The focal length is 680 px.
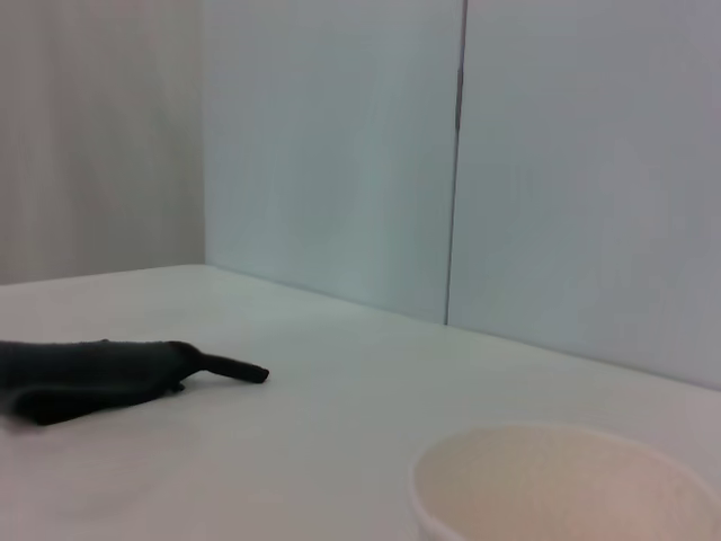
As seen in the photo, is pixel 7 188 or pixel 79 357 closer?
pixel 79 357

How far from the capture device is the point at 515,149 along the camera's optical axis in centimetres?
53.1

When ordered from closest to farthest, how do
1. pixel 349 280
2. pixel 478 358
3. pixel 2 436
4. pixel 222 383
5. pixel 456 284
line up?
1. pixel 2 436
2. pixel 222 383
3. pixel 478 358
4. pixel 456 284
5. pixel 349 280

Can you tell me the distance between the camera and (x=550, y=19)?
0.495 m

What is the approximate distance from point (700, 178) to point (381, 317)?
294mm

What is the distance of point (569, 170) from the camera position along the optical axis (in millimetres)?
502

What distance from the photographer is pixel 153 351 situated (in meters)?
0.422

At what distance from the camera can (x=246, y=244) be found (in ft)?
2.628

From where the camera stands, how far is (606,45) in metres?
0.470

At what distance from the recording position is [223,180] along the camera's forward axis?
0.820m

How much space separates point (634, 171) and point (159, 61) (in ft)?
2.427

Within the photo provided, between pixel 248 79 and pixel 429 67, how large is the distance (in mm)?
262

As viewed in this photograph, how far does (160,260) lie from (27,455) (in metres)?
0.727

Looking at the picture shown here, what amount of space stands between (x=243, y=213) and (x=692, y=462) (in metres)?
0.567

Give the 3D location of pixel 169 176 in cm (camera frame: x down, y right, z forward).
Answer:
(-14.3, -29.5, 102.0)

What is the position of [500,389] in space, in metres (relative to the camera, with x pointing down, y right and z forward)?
(0.078, 0.088, 0.453)

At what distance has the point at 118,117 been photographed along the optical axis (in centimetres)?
100.1

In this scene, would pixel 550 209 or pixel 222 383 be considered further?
pixel 550 209

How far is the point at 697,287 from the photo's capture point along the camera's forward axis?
0.453 metres

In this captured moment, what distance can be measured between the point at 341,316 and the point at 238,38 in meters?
0.348

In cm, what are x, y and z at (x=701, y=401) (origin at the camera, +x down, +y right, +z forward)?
(8.2, 21.2, 43.9)

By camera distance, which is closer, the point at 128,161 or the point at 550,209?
the point at 550,209

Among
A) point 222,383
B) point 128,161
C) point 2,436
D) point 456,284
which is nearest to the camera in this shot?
point 2,436
